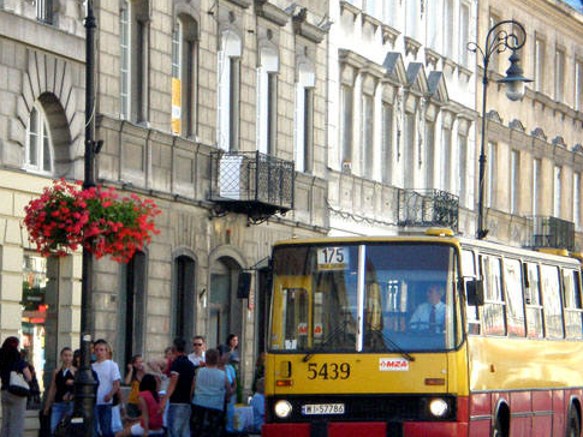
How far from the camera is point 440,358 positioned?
21599 mm

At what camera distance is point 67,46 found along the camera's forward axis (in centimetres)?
3055

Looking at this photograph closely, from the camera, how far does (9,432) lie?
25999 millimetres

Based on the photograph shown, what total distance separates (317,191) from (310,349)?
1986 cm

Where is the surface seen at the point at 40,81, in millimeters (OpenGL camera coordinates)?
(-3855, 2113, -29788)

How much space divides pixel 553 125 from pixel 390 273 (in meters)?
41.1

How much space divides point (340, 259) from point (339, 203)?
2088 cm

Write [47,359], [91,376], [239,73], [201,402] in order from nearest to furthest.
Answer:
1. [91,376]
2. [201,402]
3. [47,359]
4. [239,73]

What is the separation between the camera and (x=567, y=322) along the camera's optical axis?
26.7 metres

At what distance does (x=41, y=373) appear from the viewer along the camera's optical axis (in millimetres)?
30494

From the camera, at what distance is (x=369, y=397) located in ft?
70.8

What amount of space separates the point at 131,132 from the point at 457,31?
22316 mm

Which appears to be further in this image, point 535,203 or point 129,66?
point 535,203

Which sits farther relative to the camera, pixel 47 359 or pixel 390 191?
pixel 390 191

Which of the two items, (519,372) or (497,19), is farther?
(497,19)

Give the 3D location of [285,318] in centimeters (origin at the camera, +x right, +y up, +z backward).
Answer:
(-7, -116, -2232)

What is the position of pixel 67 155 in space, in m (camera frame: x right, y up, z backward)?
(-3.54, 1.00, -30.68)

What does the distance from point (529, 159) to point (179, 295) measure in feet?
86.1

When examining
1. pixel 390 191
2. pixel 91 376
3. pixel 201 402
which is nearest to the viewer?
pixel 91 376

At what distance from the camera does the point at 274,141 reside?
3955 centimetres

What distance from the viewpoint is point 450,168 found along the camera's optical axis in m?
52.6

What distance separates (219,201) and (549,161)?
90.7ft

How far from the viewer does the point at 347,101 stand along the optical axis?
1746 inches
